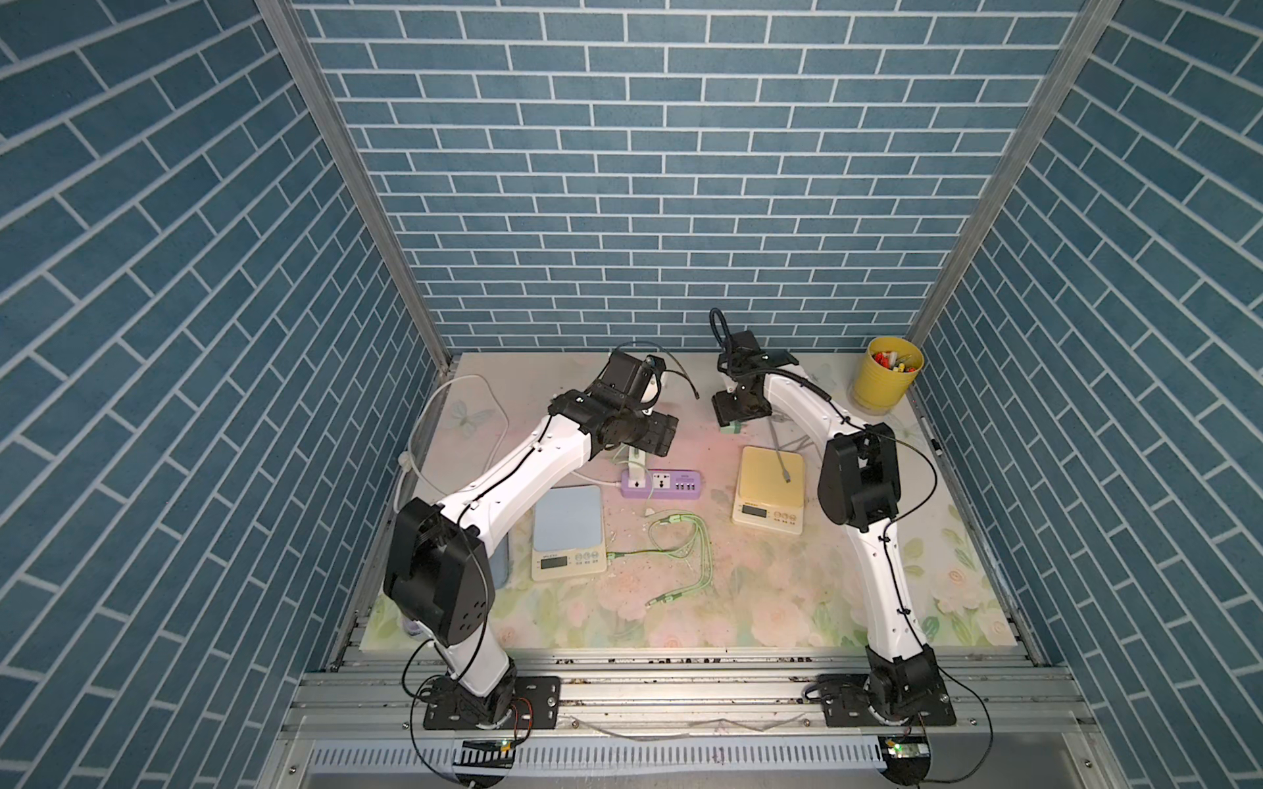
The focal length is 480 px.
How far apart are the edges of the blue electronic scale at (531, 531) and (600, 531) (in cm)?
13.0
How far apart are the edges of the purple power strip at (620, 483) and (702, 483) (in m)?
0.17
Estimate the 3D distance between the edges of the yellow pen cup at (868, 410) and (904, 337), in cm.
17.4
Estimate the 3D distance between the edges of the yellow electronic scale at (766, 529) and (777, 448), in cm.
17.3
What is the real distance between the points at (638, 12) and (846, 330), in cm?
81.2
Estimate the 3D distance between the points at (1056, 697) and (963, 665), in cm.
13.1
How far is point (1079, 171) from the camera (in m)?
0.76
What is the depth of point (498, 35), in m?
0.74
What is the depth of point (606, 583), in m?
0.88
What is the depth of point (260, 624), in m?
0.69
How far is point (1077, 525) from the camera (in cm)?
76.8
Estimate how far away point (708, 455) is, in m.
1.06
